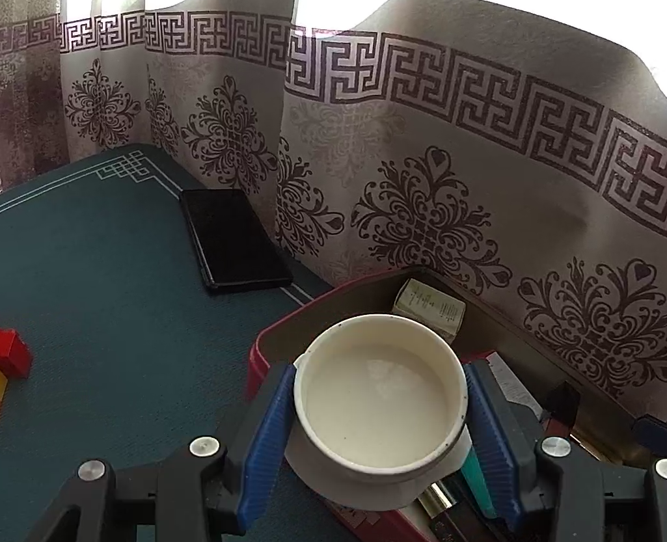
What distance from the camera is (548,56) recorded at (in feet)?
0.589

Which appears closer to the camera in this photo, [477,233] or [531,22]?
[531,22]

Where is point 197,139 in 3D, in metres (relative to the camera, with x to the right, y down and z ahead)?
(-0.158, -0.149, 0.423)

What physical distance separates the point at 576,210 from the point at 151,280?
1.070 feet

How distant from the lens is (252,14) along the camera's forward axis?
309 millimetres

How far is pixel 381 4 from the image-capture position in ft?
0.700

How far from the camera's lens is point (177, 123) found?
1.394 feet

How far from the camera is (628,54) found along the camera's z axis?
146mm

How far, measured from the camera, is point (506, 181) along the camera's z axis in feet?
0.763

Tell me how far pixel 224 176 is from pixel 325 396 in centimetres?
39.3

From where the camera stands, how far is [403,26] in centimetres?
22.6

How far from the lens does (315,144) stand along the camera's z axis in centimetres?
26.5

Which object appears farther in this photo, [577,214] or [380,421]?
[577,214]

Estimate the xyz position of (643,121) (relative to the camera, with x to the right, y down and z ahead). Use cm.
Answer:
(15.7, -7.8, 14.8)

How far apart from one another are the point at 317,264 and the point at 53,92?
556 mm

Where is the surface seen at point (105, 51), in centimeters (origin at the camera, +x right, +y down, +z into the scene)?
(-31.8, -29.0, 41.6)

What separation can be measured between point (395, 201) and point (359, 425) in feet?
0.757

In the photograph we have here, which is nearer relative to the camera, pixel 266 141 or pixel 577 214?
pixel 577 214

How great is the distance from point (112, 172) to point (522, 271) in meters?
0.479

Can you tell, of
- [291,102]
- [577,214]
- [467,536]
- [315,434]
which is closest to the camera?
[315,434]

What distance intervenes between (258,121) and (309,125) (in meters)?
0.134

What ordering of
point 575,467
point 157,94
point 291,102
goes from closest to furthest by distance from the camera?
point 575,467
point 291,102
point 157,94

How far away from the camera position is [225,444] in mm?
78
